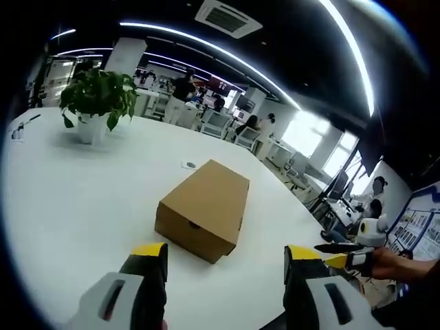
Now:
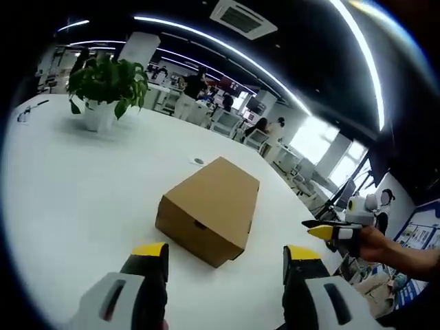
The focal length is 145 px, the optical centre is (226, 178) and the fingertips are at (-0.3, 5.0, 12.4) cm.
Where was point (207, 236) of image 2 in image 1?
[201, 235]
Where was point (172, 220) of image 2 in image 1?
[169, 223]
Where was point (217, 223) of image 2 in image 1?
[210, 223]
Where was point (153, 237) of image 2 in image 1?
[153, 238]
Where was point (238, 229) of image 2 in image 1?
[229, 226]
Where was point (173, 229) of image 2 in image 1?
[170, 231]
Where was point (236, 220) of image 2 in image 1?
[228, 219]
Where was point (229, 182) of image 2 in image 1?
[220, 184]
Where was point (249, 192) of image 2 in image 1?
[239, 191]
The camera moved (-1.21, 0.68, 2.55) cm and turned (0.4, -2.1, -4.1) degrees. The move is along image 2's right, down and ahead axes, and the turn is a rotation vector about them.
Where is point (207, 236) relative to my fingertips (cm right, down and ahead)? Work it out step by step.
Match in image 1: (201, 235)
Lens distortion: small
With the camera's turn undone = (201, 235) rotated by (-0.4, 2.1, 4.1) degrees = (202, 234)
Shift in x = 202 − 207 = -5 px, too small to triangulate
Depth ≈ 21.8 cm
Right of the camera ≈ -3.1 cm
Down from the camera ≈ 9.3 cm
From the fingertips = (right, down, depth) − fingertips = (-3.1, 9.3, 21.8) − (-0.3, 5.0, 12.4) = (-2.8, 4.3, 9.4) cm
If I closed now, would that point be between the fingertips? no
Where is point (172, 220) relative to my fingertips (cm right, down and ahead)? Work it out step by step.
Match in image 1: (169, 223)
Lens distortion: small
With the camera's turn undone = (169, 223) rotated by (-0.4, 2.1, 4.1) degrees = (172, 220)
Shift in x = 172 − 172 = 0 px, too small to triangulate
Depth ≈ 22.7 cm
Right of the camera ≈ -9.1 cm
Down from the camera ≈ 7.0 cm
From the fingertips = (right, down, depth) − fingertips = (-9.1, 7.0, 22.7) − (-0.3, 5.0, 12.4) = (-8.8, 2.0, 10.3) cm
If I closed now, would that point be between the fingertips? no
